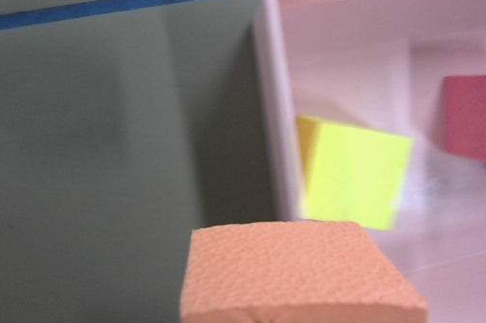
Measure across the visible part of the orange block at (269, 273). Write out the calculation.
Actual size ≈ 5.4 cm
Edge pixels: (186, 273), (400, 273)
Size in pixels = 400 − 186 = 214 px
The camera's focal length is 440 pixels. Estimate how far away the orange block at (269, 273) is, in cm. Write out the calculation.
Distance = focal length × actual size ÷ size in pixels = 440 × 5.4 ÷ 214 = 11.1 cm
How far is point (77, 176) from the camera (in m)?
0.315
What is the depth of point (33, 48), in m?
0.307
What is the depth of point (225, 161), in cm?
32.8
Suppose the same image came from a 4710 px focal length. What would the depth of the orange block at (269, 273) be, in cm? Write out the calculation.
Distance = focal length × actual size ÷ size in pixels = 4710 × 5.4 ÷ 214 = 118.9 cm
